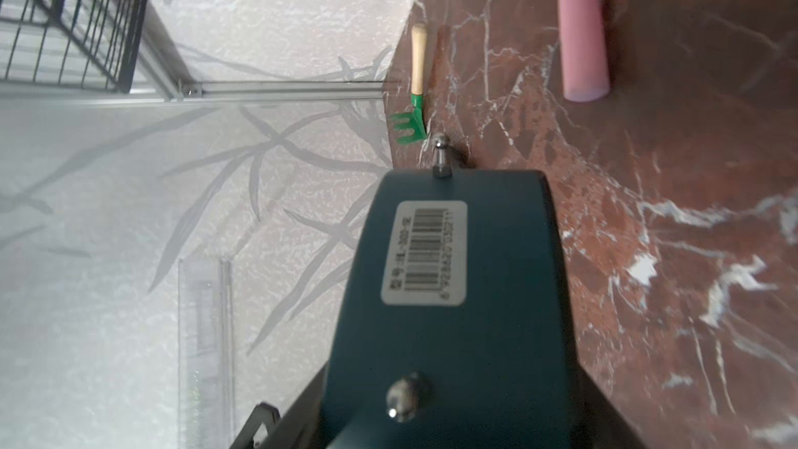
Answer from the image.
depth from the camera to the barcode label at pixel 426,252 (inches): 3.3
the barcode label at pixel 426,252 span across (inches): 0.8
